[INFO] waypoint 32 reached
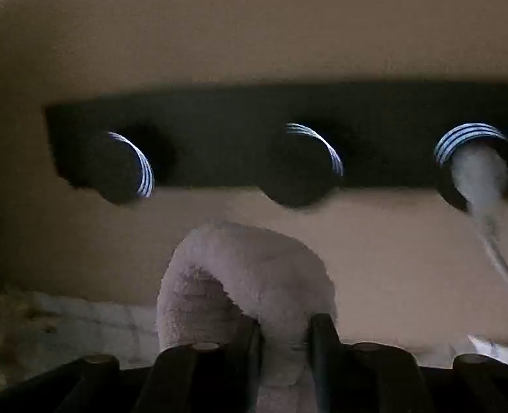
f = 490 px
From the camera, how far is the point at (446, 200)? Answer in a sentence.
The distance between the lens and the point at (446, 200) is 32.9 cm.

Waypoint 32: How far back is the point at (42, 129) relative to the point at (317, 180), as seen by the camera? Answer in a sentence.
Depth-wise, the point at (42, 129) exceeds the point at (317, 180) by 9.4 cm.

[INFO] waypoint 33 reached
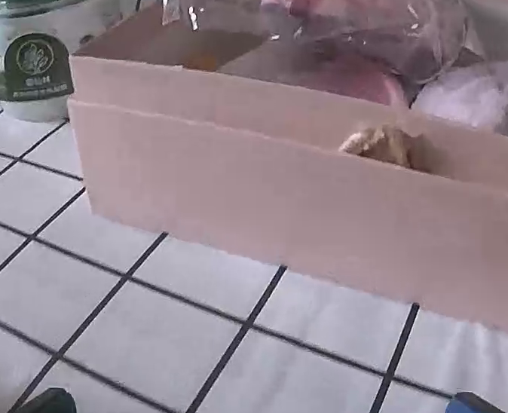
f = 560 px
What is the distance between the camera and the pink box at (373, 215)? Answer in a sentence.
The depth of the pink box at (373, 215) is 16.6 cm.

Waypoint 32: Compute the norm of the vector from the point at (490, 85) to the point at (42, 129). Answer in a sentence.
The real-world distance between the point at (490, 85) and the point at (42, 129) is approximately 39.1 cm.

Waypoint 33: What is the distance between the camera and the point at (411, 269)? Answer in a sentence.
In camera coordinates, the point at (411, 269) has a depth of 17.3 cm.

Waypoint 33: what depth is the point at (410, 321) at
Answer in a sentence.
The point at (410, 321) appears at a camera distance of 17.6 cm.

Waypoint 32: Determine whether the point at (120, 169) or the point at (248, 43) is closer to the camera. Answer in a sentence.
In the depth comparison of the point at (120, 169) and the point at (248, 43), the closer one is the point at (248, 43).

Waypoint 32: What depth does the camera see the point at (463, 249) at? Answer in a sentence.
The distance from the camera to the point at (463, 249) comes out to 35.6 cm.

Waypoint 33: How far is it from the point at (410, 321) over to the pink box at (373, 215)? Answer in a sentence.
Measured in 3D, the distance from the point at (410, 321) to the pink box at (373, 215) is 3.9 cm.

